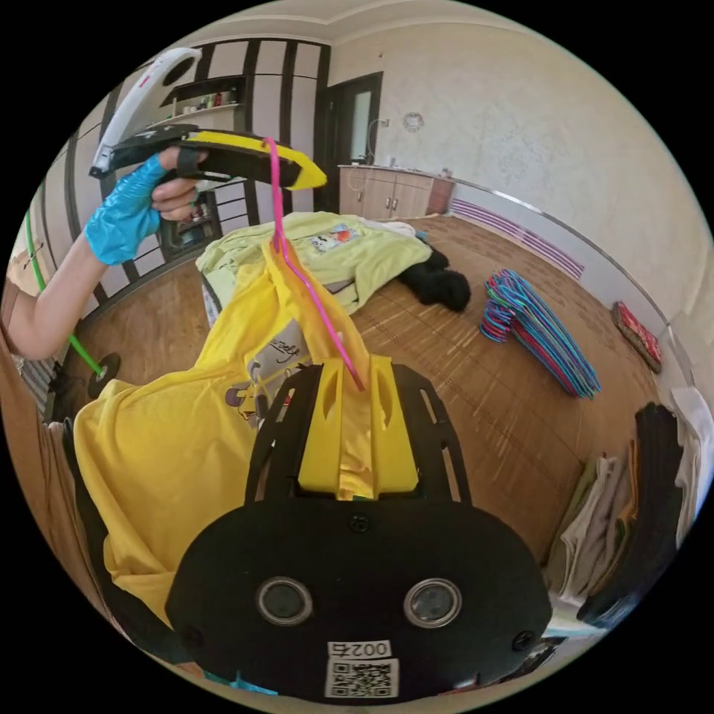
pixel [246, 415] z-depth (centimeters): 28
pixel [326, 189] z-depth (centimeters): 252
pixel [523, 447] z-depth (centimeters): 28
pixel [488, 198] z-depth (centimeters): 132
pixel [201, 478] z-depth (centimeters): 21
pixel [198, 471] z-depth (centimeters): 21
